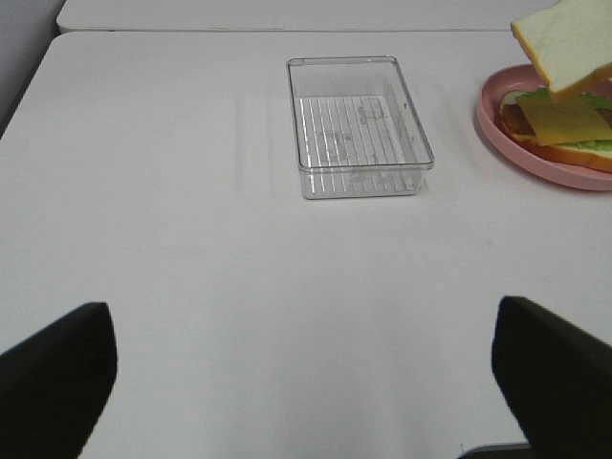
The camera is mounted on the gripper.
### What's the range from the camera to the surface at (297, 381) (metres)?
0.359

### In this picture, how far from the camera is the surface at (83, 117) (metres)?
0.553

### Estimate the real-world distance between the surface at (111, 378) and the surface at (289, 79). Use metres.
0.473

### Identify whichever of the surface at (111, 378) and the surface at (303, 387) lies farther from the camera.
surface at (303, 387)

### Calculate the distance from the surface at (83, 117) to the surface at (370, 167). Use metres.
0.342

